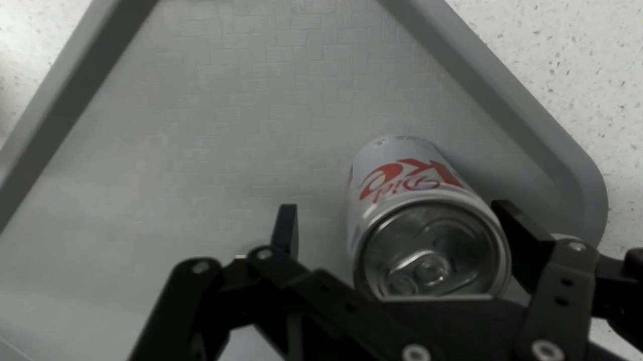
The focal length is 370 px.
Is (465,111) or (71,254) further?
(71,254)

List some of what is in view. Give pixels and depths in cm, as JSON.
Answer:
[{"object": "silver can", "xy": [406, 173], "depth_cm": 15.5}]

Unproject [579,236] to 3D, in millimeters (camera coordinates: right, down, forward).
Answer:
(159, 35, 229)

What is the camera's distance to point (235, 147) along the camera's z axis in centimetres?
23.5

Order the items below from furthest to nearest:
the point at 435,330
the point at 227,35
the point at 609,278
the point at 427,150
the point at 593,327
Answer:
1. the point at 593,327
2. the point at 227,35
3. the point at 427,150
4. the point at 609,278
5. the point at 435,330

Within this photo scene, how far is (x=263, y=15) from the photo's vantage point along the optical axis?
0.687 feet

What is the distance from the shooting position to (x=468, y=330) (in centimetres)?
8.7

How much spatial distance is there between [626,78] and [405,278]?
17.9 centimetres

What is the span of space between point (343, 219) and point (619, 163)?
16.9 centimetres

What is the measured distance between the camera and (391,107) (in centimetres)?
21.9

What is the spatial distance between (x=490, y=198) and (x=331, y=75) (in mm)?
125

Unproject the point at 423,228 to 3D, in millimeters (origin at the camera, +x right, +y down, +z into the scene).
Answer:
(37, 18, 136)

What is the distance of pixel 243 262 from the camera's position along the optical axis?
120mm

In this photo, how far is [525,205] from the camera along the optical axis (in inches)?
9.06

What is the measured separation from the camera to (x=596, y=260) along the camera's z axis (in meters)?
0.11

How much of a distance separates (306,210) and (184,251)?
0.312ft

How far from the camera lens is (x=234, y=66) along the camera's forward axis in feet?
0.72

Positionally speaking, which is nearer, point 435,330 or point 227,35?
point 435,330
